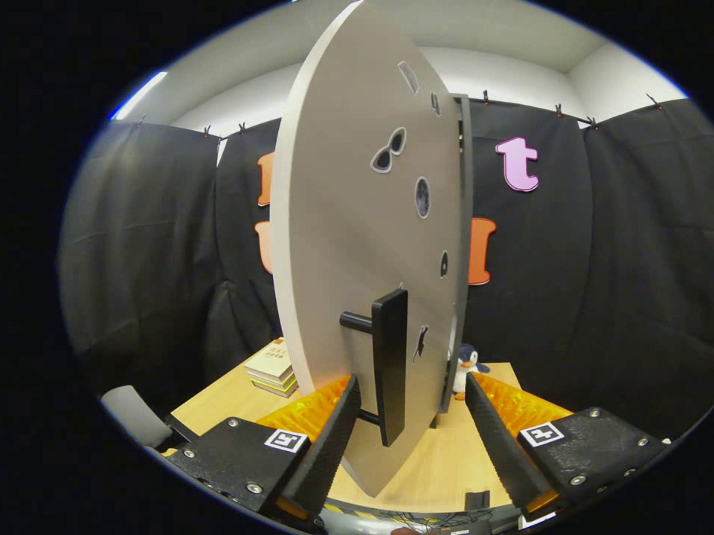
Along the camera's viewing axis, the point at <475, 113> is 29.6 inches out.
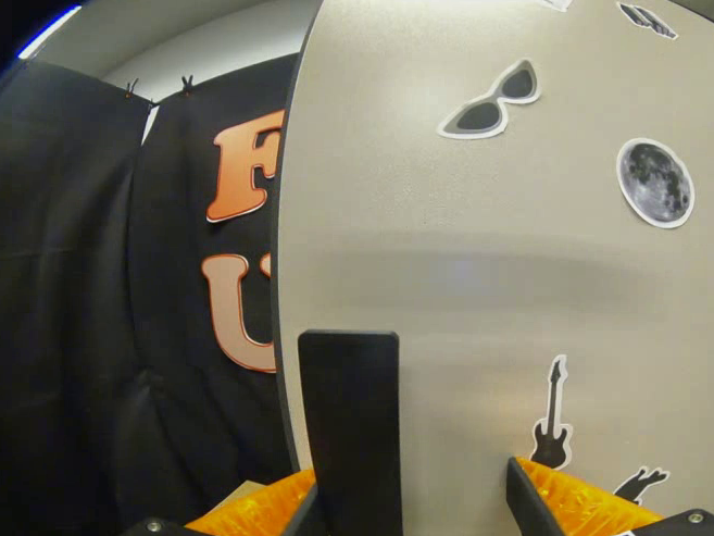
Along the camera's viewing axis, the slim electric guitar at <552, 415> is 4.5 inches out.
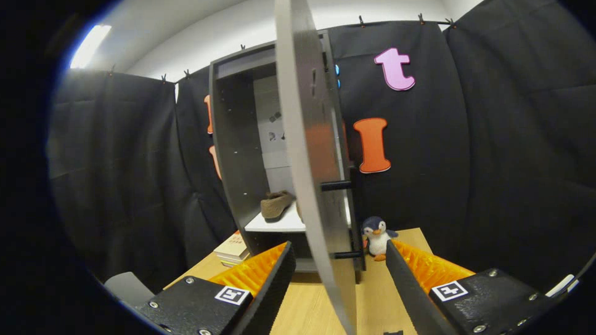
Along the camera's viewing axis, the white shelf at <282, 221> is 25.2 inches out.
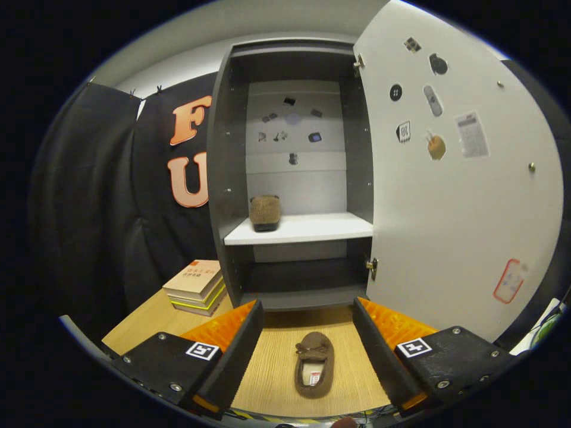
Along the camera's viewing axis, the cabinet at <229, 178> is 18.5 inches out.
